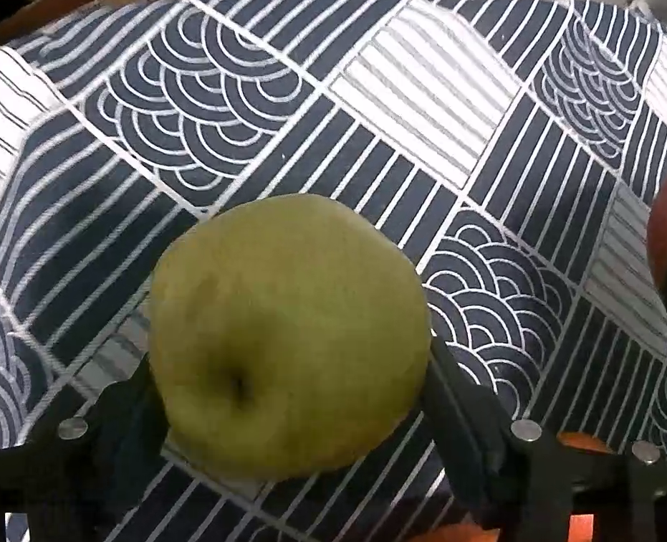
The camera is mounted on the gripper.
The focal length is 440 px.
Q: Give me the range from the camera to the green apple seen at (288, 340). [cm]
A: About 8.1 centimeters.
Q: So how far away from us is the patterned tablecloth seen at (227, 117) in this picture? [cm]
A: About 16.1 centimeters.
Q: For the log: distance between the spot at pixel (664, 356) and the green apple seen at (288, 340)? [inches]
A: About 8.5 inches.
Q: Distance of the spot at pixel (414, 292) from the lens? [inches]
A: About 3.9 inches.
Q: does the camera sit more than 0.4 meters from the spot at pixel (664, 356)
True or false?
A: False.
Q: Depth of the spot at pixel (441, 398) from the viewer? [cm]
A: About 9.1 centimeters.
